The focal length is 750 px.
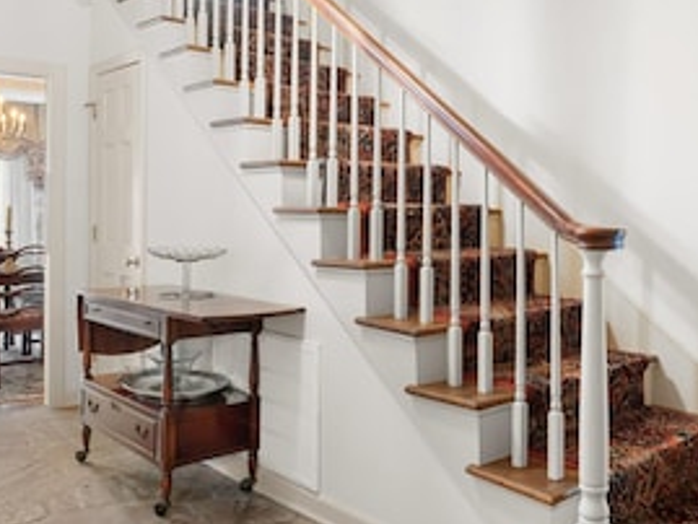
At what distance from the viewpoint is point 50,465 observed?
404 cm

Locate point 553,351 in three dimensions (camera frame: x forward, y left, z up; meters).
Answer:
(2.27, -0.63, -0.27)

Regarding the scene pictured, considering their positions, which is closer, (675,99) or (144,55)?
(675,99)

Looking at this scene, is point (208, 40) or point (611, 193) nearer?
point (611, 193)

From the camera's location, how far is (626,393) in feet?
9.81

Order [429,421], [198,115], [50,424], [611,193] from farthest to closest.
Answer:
1. [50,424]
2. [198,115]
3. [611,193]
4. [429,421]

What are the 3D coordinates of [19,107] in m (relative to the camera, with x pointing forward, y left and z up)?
(9.05, 3.77, 1.82)

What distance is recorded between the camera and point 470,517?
2567 mm

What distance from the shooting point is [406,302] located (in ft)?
9.30

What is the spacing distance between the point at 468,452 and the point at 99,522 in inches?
66.2

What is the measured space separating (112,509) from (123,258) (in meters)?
1.84

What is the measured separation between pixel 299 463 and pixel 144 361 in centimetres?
172

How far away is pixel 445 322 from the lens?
2749 mm

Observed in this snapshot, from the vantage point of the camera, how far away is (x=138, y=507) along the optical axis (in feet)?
11.4

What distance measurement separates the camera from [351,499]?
3.09m

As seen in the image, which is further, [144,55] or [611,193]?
[144,55]

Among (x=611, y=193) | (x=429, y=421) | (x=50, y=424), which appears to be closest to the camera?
(x=429, y=421)

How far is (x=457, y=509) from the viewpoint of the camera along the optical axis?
262 cm

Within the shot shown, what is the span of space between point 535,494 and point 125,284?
10.8 ft

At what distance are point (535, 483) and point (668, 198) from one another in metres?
1.36

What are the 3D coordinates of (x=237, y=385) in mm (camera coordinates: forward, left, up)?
(3747, 517, -581)

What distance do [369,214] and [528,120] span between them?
39.3 inches

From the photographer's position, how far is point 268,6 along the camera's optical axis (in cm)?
502
